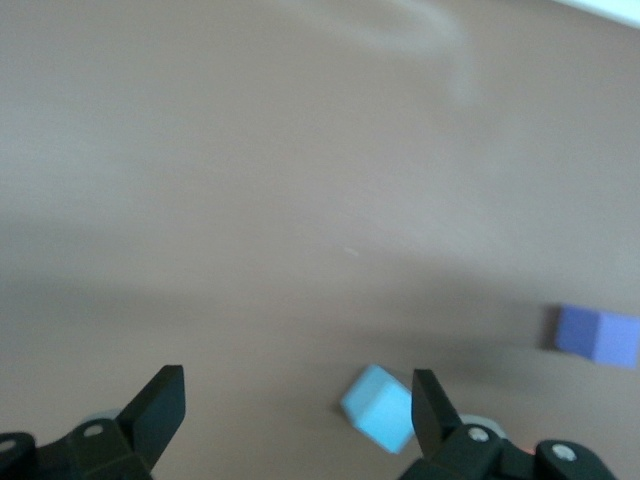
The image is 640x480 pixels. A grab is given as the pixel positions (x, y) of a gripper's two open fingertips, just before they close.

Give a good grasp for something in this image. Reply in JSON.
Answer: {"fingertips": [[362, 434], [402, 373]]}

